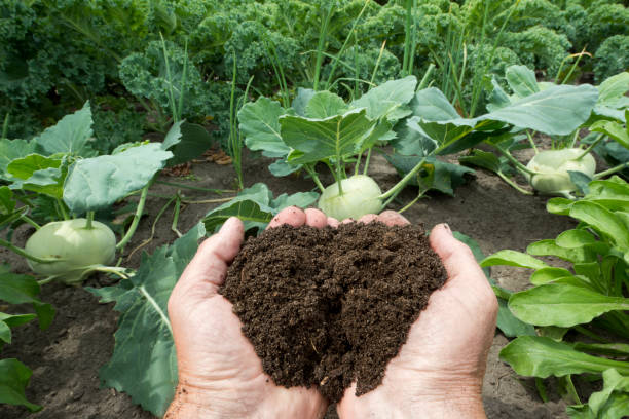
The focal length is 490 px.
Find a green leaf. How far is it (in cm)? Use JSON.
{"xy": [147, 326], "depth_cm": 49.6}
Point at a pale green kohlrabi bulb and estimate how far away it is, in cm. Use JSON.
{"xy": [71, 249], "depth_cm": 56.1}
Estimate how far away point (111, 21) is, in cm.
78.4
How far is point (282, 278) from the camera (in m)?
0.41
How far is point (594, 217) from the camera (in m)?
0.48
